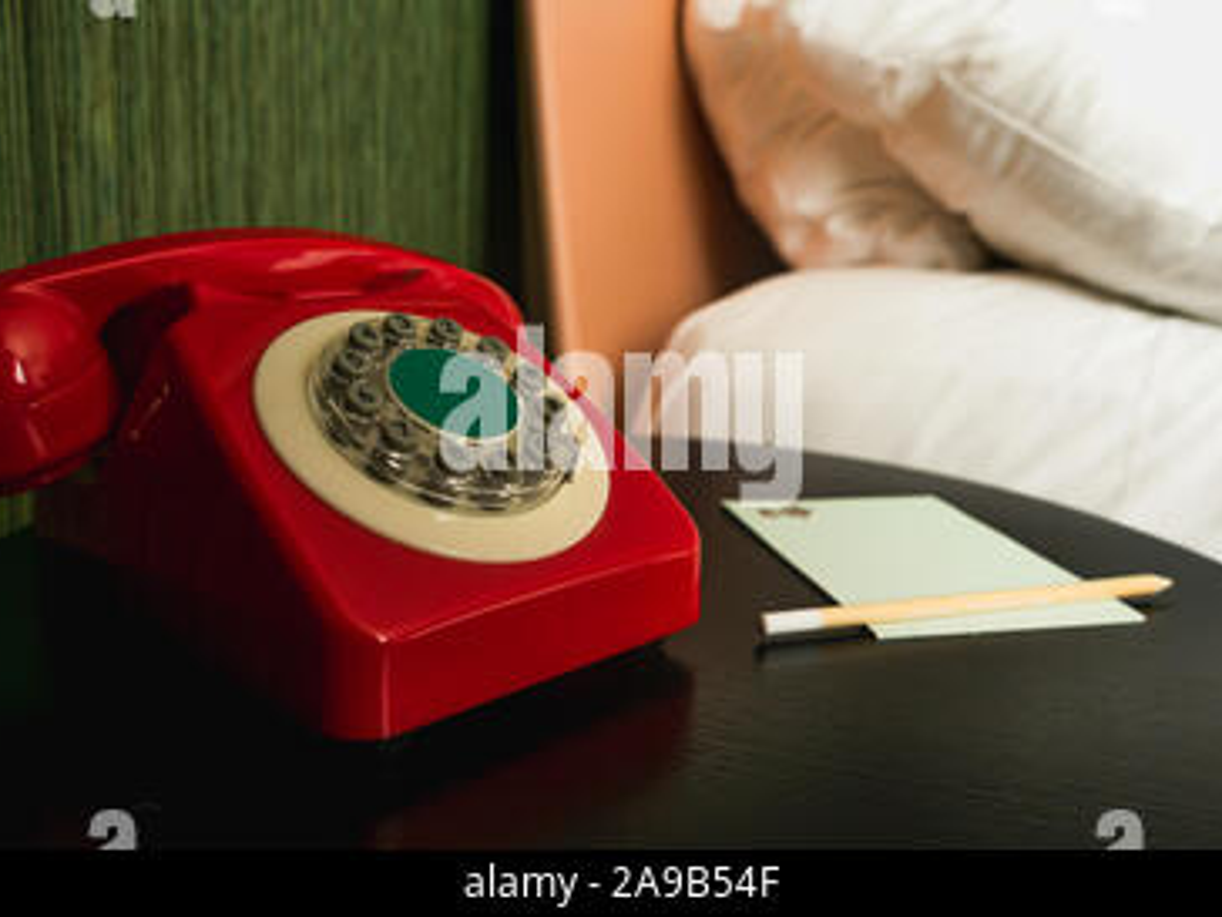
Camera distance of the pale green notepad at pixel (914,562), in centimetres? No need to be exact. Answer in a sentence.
From the viewpoint of this photo, the pale green notepad at pixel (914,562) is 61 centimetres away.
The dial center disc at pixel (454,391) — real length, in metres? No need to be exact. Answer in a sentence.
Measured end to end, the dial center disc at pixel (454,391) is approximately 0.04 metres.
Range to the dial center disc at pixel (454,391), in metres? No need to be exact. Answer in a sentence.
The dial center disc at pixel (454,391) sits 0.53 metres from the camera.
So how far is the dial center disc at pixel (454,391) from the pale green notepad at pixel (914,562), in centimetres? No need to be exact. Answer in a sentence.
Measured point to point, the dial center disc at pixel (454,391) and the pale green notepad at pixel (914,562) are 18 centimetres apart.
